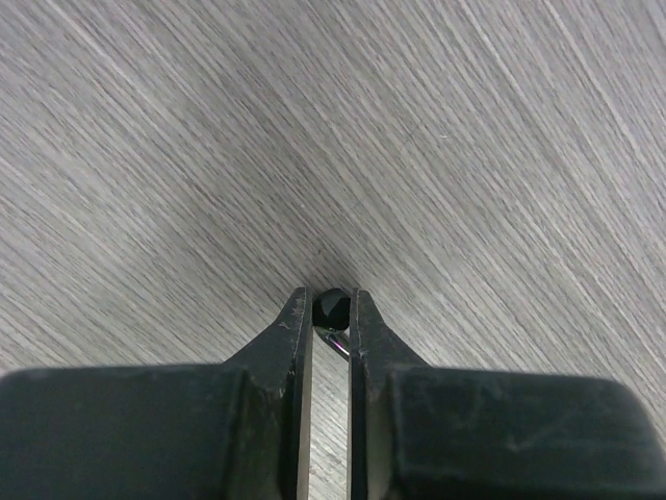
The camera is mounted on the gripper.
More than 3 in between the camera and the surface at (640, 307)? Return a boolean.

true

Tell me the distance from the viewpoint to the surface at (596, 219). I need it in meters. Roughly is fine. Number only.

0.16

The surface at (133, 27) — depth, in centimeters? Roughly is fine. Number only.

12

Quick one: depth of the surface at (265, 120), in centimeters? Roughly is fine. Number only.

13

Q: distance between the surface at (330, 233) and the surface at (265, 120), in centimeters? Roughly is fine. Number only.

4

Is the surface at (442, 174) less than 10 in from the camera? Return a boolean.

true

